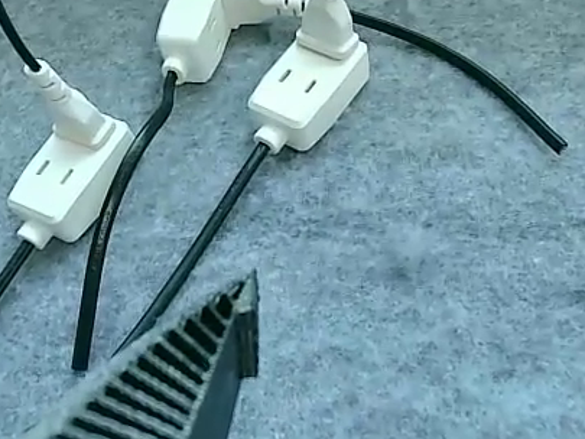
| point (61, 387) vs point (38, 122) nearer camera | point (61, 387) |
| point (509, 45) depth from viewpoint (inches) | 10.6 |
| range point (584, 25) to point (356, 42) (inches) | 3.9 |
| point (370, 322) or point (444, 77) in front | point (370, 322) |
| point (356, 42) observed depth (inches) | 9.7 |
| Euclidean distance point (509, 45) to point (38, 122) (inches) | 7.9 |
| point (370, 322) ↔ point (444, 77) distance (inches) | 4.3 |
